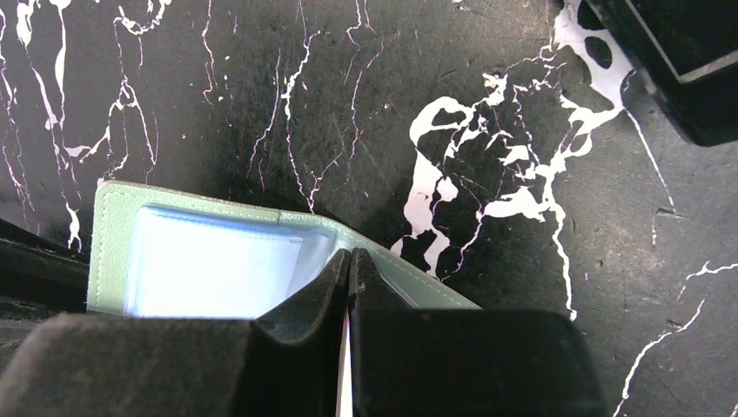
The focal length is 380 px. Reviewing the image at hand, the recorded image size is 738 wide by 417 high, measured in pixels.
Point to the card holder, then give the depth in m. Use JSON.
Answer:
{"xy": [209, 261], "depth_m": 0.148}

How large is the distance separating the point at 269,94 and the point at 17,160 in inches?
7.60

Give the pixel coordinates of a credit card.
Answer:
[345, 374]

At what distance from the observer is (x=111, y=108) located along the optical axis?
0.183 m

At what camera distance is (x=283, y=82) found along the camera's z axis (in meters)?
0.144

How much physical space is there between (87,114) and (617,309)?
9.87 inches

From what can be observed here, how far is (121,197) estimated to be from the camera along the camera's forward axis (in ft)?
0.433

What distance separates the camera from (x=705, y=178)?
0.104 meters

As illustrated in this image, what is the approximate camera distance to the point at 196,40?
0.502 feet

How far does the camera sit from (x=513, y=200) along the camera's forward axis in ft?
0.411

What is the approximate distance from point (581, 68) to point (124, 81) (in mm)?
190

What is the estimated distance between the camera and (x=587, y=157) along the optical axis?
113mm

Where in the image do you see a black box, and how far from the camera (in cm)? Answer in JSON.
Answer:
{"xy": [687, 61], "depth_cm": 7.2}

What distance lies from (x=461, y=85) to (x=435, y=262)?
0.210ft

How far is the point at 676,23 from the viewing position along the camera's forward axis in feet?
0.232

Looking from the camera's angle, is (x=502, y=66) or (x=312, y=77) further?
(x=312, y=77)

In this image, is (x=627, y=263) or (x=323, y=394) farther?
(x=627, y=263)

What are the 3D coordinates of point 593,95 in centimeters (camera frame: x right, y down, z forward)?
(6.4, -3.4, 10.8)

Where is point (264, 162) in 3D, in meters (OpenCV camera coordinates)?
(-0.044, -0.021, 0.159)
